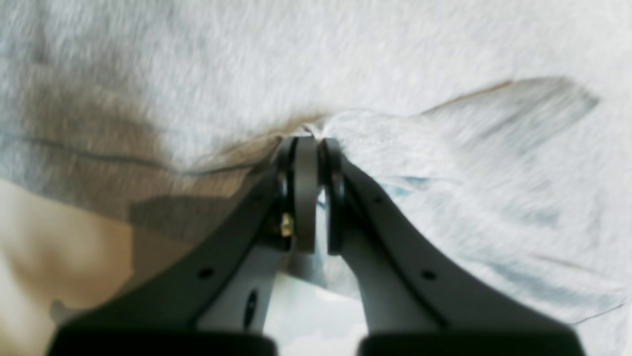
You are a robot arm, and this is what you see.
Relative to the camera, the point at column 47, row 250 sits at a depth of 0.13 m.
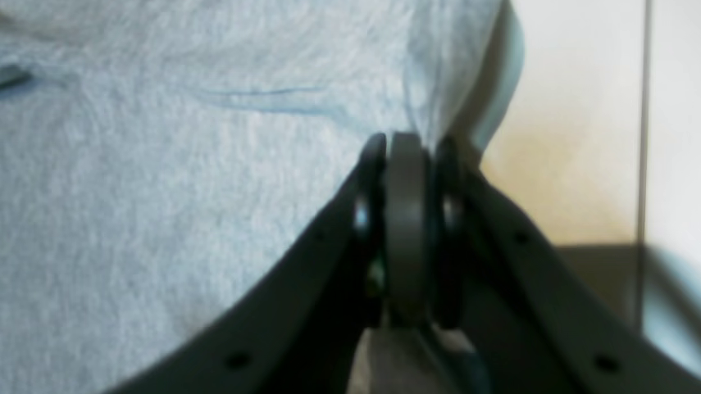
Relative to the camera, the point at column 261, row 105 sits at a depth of 0.15 m.
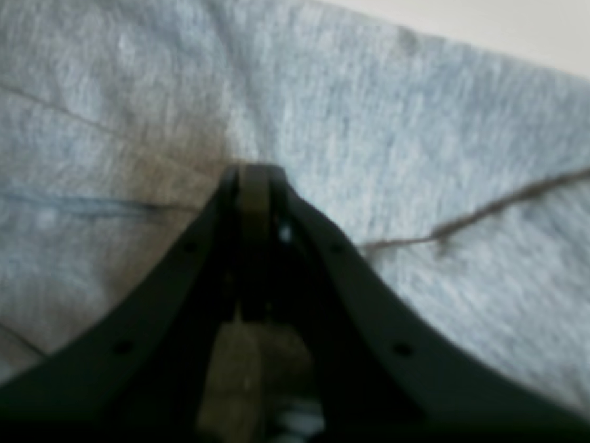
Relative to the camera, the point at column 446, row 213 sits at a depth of 0.14 m.
